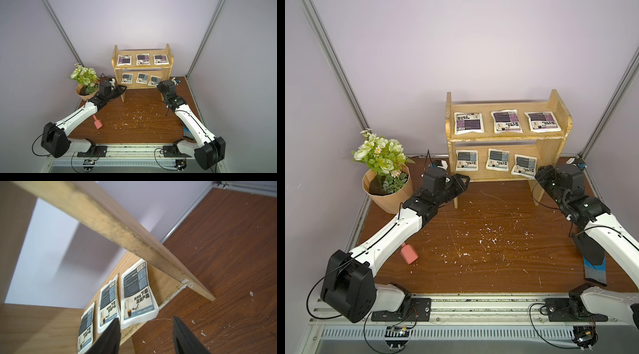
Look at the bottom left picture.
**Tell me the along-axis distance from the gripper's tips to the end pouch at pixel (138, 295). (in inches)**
approx. 3.5 inches

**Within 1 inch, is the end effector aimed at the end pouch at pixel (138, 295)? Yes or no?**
no

